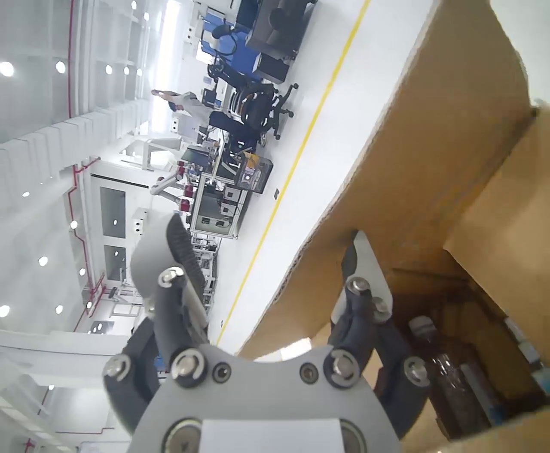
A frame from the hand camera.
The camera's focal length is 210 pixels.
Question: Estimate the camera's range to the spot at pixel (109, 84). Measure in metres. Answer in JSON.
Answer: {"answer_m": 5.138}

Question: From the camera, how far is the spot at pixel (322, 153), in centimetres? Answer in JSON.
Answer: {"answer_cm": 173.4}

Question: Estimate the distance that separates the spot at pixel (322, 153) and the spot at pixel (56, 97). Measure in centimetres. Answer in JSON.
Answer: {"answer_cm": 602.8}

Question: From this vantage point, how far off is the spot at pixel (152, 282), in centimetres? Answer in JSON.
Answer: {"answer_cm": 8.6}

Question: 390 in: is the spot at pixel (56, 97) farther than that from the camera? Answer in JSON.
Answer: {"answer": false}

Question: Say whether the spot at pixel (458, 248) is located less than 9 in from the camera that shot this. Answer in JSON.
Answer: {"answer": true}

